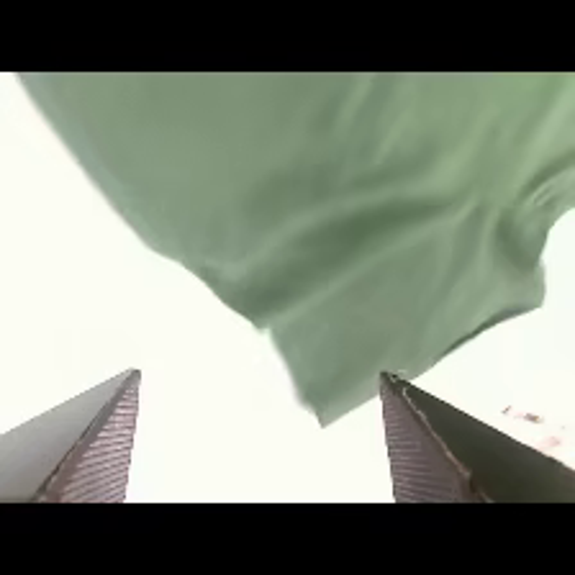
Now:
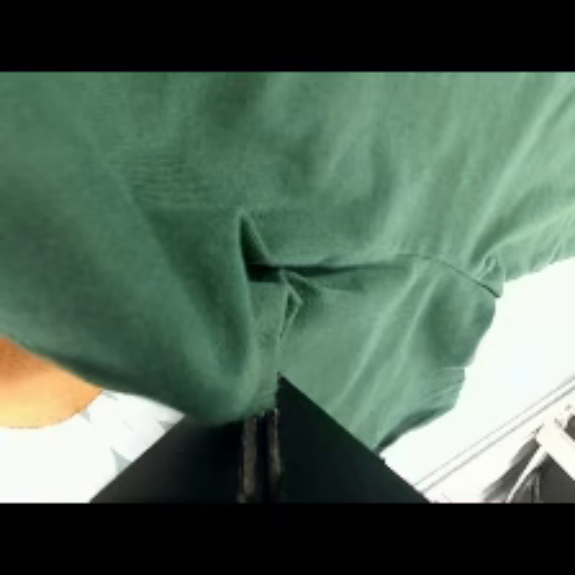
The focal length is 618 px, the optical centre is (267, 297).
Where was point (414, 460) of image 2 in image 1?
[522, 359]
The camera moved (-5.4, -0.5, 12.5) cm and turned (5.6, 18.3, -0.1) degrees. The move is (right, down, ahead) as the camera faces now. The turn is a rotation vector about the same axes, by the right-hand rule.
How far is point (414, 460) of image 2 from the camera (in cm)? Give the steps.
Match in image 1: (522, 359)
Lens distortion: small
Corrected for the turn = (522, 359) rotated by (-5.6, -18.3, 0.1) degrees = (313, 415)
Disparity in x = 313 - 414 = -101 px
Pixels from centre = 313 - 267 = 46 px
Depth = (focal length · move right - pixels from centre · move ahead) / disparity = (618 · (-5.4) - 46 · 12.5) / (-101) = (-3337.2 - 575) / (-101) = -3912.2 / (-101) = 38.7 cm
